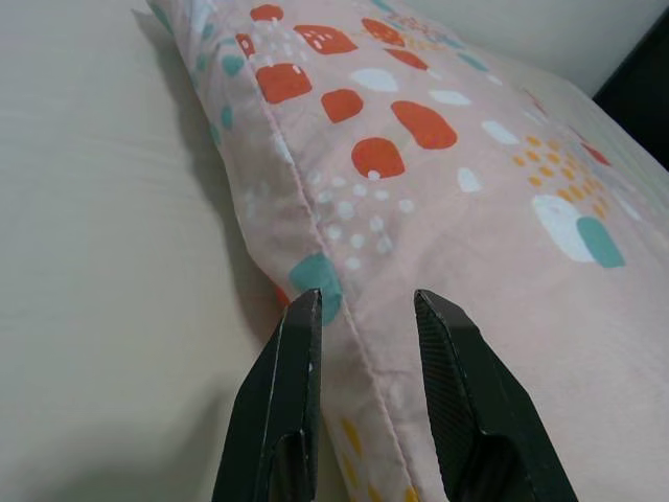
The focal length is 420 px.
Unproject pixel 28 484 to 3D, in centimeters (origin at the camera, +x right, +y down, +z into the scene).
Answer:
(-11.6, 9.1, 16.1)

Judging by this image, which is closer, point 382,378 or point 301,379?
point 301,379

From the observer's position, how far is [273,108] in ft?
0.699

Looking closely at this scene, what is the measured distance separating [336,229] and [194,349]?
10.1 cm

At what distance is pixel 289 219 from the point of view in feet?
0.625

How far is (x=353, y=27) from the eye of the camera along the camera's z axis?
0.272 meters

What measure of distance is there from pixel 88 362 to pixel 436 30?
358mm

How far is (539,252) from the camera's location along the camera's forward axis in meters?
0.166

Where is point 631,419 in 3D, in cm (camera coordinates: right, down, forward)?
(9.7, 5.7, 13.8)

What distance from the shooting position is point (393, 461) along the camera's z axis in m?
0.137

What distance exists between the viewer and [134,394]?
19.2 cm

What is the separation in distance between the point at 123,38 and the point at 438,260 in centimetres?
38.9

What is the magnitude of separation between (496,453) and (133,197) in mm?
258

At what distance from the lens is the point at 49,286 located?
0.212 m

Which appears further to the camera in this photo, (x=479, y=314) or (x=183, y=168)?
(x=183, y=168)

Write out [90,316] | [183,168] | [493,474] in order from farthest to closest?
1. [183,168]
2. [90,316]
3. [493,474]

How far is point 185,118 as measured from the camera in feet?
1.100

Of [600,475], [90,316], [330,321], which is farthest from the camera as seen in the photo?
[90,316]

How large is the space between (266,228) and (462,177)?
94mm

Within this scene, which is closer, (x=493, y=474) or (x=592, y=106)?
(x=493, y=474)

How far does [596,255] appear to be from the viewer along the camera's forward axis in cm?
17.2

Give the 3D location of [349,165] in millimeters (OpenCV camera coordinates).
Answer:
(7, -35, 188)

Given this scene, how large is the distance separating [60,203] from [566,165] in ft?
0.918
